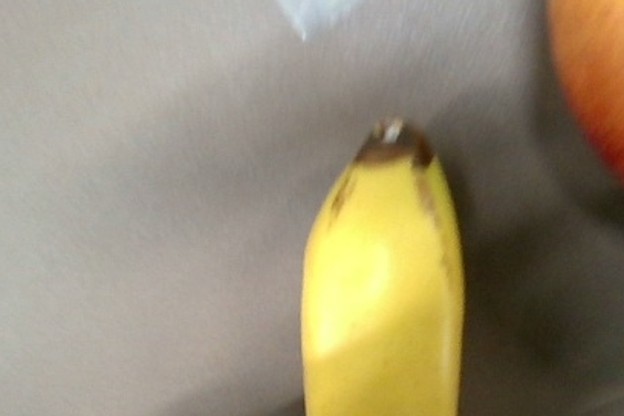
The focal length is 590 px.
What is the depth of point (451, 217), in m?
0.123
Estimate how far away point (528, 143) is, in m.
0.136
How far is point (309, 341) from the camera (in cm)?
12.6
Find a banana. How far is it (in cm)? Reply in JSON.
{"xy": [383, 263], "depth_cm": 12.1}
